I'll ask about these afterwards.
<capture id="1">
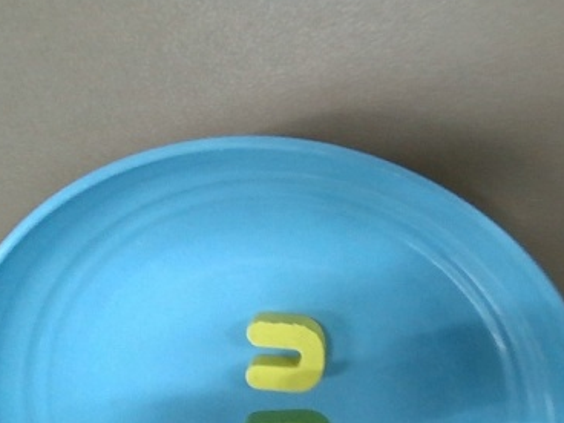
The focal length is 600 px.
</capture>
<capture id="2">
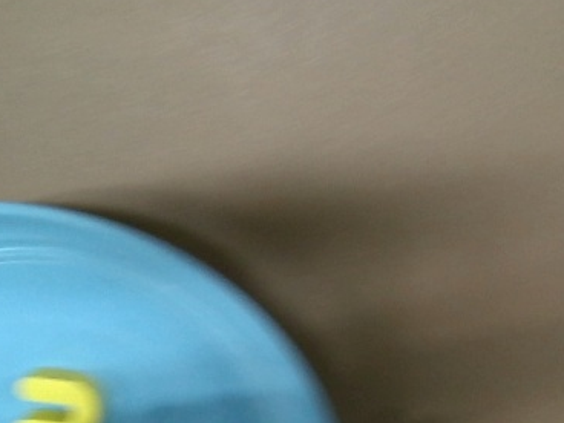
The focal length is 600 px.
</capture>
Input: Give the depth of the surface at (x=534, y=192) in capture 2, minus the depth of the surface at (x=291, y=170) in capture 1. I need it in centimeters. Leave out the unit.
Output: 3
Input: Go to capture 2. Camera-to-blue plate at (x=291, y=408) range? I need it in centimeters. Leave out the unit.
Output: 18
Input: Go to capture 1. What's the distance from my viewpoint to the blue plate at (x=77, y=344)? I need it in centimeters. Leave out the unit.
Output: 19
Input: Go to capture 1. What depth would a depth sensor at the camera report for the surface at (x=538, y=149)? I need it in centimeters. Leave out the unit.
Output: 17
